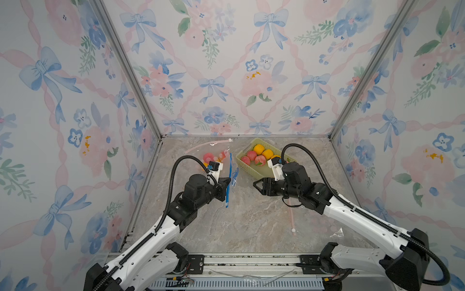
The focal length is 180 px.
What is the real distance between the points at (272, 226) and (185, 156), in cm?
56.1
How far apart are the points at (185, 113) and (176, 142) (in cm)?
20.2
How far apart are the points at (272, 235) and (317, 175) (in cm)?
44.0
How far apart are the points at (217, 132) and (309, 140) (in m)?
0.623
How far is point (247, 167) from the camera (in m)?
1.001
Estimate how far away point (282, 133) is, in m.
1.248
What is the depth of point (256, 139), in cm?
109.8
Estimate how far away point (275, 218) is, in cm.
88.5
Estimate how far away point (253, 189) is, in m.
0.970
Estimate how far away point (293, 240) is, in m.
0.821
